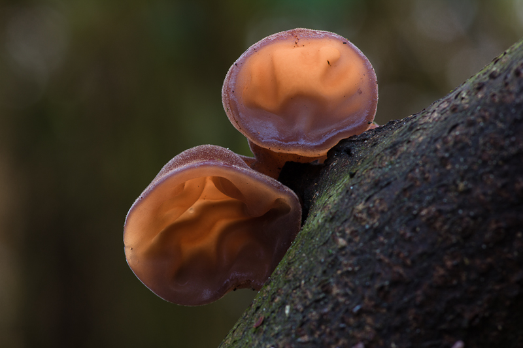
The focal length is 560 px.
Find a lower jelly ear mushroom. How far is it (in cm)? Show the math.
Position in the image: (208, 227)
Edge pixels: (126, 257), (295, 194)
Span in the image = √((295 - 126)² + (257 - 194)²) = 180 px
True span ≈ 3.7 cm
Distance = focal length × true span / span in the image = 560 × 3.7 / 180 = 11.5 cm
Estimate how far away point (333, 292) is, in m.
0.08
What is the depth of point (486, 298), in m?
0.08
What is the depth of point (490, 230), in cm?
7.5
